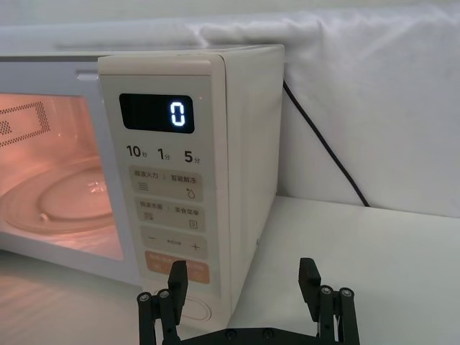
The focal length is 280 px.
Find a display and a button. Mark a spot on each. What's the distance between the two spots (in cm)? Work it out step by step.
Display: pixel (159, 113), depth: about 18.1 cm
Button: pixel (165, 240), depth: about 22.8 cm
Difference across the image: about 9.2 cm
Depth difference = 22.8 - 18.1 = 4.7 cm
Distance = sqrt(difference across the image^2 + depth difference^2) = sqrt(9.2^2 + 4.7^2) = 10.3 cm
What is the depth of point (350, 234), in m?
0.416
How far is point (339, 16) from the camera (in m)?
0.375
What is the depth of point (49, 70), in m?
0.193
